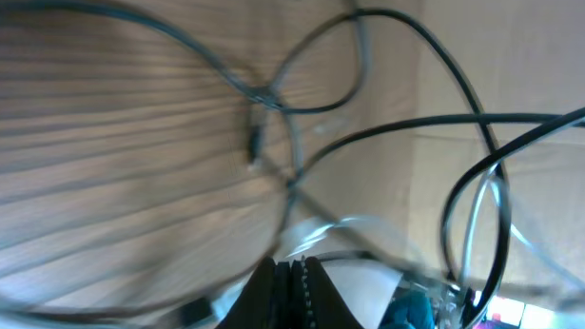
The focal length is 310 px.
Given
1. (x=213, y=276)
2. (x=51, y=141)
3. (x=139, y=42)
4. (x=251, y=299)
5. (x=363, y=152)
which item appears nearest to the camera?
(x=251, y=299)

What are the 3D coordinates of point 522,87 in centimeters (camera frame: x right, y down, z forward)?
(48.8, -16.2, 65.1)

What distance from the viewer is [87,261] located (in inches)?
5.67

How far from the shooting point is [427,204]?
2.716 ft

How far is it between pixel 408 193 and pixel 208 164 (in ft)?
2.37

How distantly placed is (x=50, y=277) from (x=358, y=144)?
378 millimetres

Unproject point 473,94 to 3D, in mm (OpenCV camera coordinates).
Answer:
(410, -159, 699)

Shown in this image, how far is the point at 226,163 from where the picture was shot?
0.22m

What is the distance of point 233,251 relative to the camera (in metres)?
0.23

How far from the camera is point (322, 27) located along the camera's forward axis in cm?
31.6

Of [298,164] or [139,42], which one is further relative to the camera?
[298,164]

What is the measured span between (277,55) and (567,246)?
0.81 meters

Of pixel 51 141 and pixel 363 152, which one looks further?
pixel 363 152

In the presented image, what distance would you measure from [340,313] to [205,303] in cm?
18.2

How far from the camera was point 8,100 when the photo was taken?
114 millimetres

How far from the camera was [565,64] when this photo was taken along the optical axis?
0.61m

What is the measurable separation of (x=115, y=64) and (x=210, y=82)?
2.40 inches

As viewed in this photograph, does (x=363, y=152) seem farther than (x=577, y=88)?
No

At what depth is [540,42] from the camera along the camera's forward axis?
61.5 cm

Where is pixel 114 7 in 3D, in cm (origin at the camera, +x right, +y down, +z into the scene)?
(-8.3, -7.3, 14.2)

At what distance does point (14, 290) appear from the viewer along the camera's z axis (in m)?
0.12

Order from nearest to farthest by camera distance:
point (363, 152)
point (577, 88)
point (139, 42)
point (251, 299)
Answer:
1. point (251, 299)
2. point (139, 42)
3. point (363, 152)
4. point (577, 88)

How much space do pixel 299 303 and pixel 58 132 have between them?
4.86 inches
